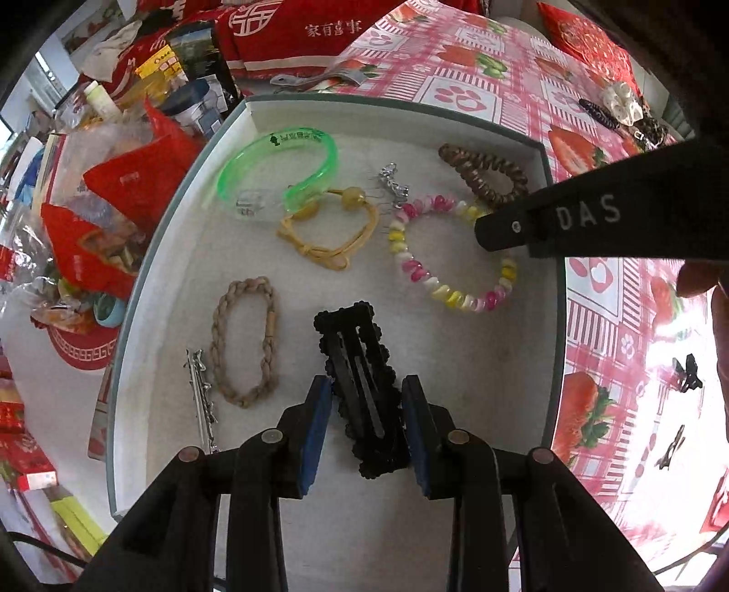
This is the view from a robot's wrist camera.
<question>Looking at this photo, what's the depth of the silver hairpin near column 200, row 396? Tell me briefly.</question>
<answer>It's roughly 0.123 meters from the lens.</answer>
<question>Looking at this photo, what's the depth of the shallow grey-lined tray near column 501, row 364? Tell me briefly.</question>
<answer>It's roughly 0.132 meters from the lens.</answer>
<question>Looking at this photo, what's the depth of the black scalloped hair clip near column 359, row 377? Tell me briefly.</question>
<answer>It's roughly 0.123 meters from the lens.</answer>
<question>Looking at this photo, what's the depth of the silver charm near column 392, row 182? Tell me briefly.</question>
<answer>It's roughly 0.154 meters from the lens.</answer>
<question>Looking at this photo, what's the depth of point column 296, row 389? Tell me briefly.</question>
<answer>It's roughly 0.129 meters from the lens.</answer>
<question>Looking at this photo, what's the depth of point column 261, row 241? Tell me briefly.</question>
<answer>It's roughly 0.147 meters from the lens.</answer>
